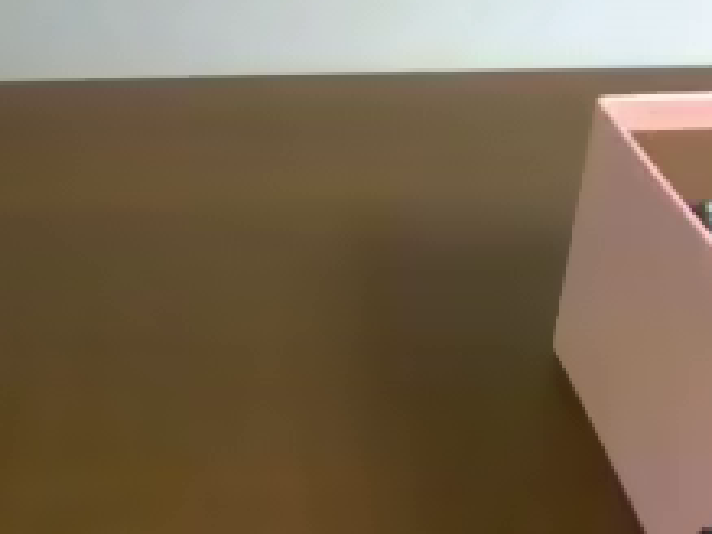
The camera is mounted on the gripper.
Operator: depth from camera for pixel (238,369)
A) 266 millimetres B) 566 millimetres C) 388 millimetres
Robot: C
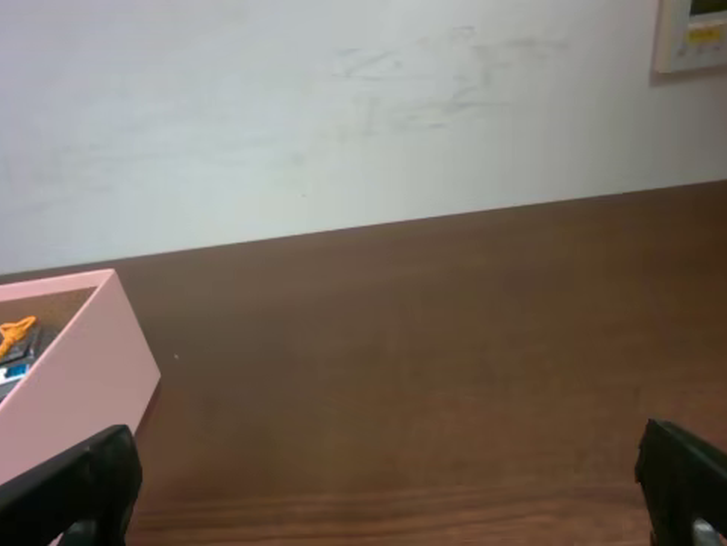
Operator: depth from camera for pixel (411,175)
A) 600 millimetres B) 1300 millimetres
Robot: A
